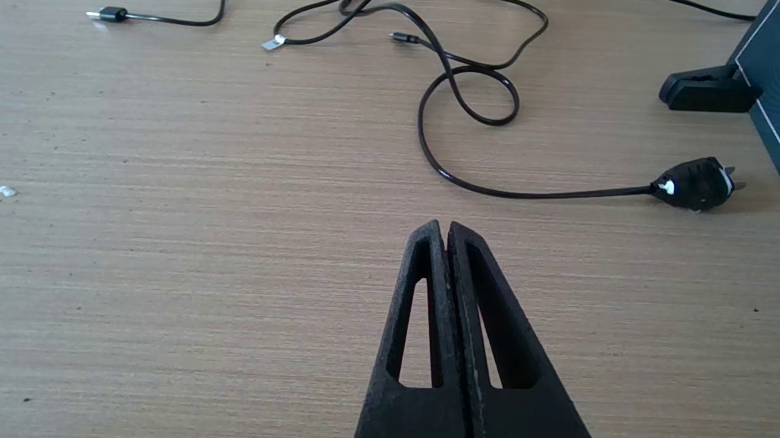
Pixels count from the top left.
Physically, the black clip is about 8 cm in length.
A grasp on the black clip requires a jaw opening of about 4 cm.
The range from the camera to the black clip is 39 cm.
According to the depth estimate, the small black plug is 33 cm from the camera.
